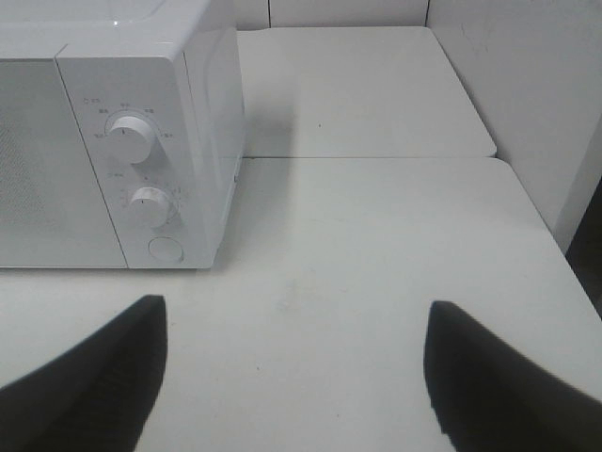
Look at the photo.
To come in line with the gripper, the round dial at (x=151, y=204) has to travel across the image to the right.
The round button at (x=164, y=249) is, relative to the gripper in this image, on the left.
